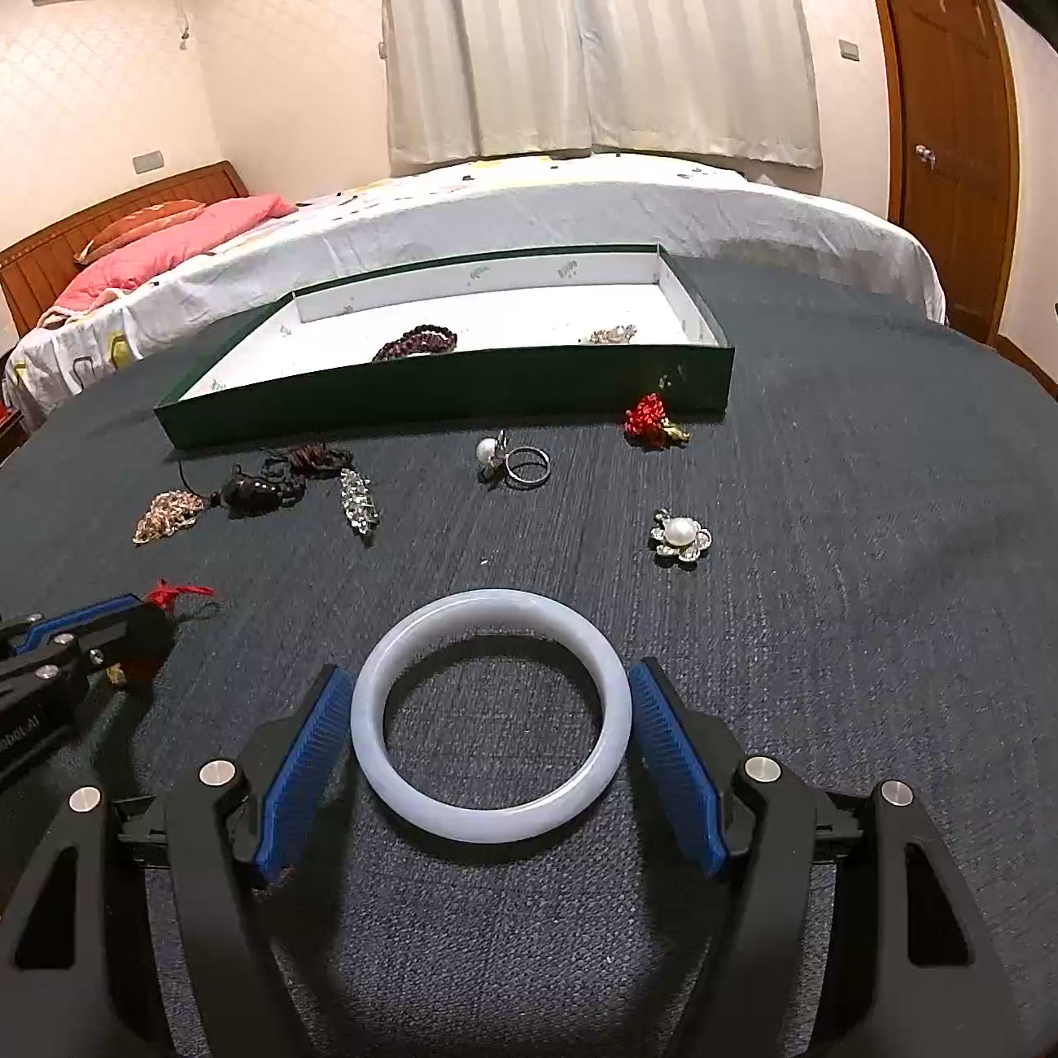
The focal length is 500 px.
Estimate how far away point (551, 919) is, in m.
0.09
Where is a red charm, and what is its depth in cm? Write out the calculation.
Position in the image: (648, 424)
Opposite edges: (635, 406), (666, 447)
Size in pixels = √((666 − 635)² + (447 − 406)²) = 51 px
Physical size ≈ 2.2 cm
Depth = focal length × physical size / size in pixels = 500 × 2.2 / 51 = 21.6 cm
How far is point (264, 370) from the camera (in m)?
0.34
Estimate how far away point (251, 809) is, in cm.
6.6
